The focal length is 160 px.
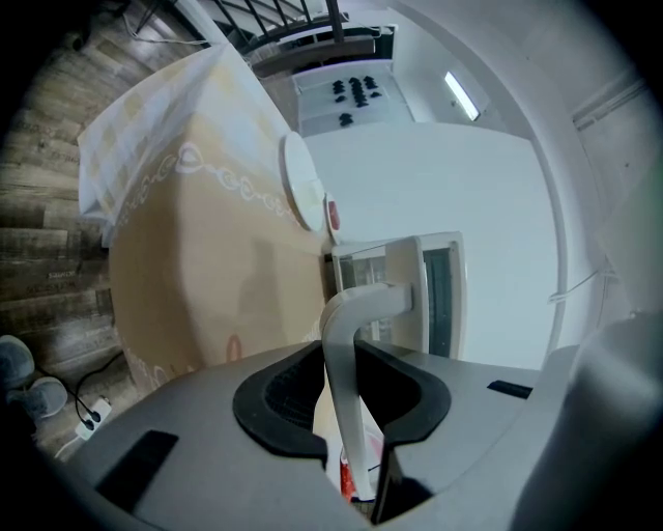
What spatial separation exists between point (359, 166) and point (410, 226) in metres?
0.33

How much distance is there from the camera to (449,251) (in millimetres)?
244

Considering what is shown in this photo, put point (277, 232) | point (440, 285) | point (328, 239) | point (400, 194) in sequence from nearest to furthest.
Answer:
point (277, 232), point (440, 285), point (328, 239), point (400, 194)

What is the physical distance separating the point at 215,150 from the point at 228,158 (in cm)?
1.1

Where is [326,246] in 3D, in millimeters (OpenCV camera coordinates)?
(-18, -37, 336)

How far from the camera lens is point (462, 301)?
23.2 cm

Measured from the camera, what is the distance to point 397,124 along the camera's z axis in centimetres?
56.3

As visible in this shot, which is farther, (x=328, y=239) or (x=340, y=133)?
(x=340, y=133)

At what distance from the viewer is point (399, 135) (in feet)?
1.85

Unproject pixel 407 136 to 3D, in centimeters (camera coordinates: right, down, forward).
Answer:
(32.9, -57.7, 55.8)

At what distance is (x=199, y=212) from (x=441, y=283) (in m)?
0.36

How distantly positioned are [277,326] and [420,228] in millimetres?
621

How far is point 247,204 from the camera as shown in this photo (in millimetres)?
101

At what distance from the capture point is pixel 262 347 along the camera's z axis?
0.10 meters

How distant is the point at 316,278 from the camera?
9.58 inches

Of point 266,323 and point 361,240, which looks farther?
point 361,240

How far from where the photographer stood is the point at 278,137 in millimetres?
148

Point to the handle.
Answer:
(356, 306)
